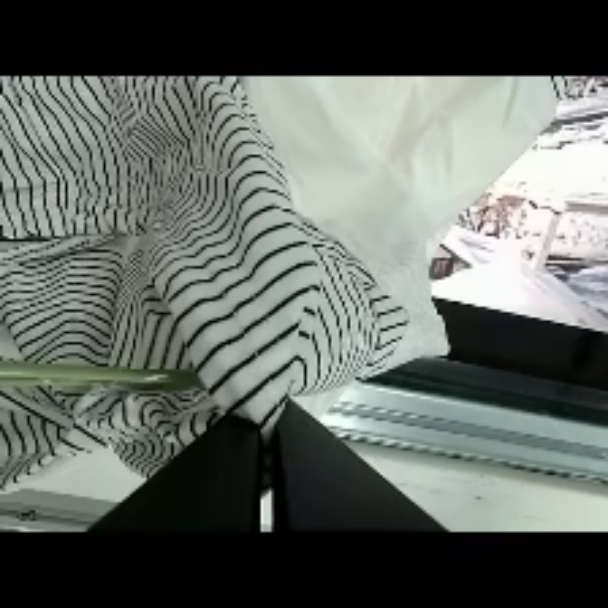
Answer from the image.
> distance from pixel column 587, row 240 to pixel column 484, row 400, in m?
Just about 0.103 m.
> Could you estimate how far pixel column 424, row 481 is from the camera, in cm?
38.1 cm, roughly.
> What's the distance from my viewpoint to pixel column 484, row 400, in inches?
14.3 in.
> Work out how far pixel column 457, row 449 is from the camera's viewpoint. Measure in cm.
I'd estimate 37.5 cm.
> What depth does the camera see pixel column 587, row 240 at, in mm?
Looks like 329 mm.
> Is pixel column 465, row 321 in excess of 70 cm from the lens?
No.
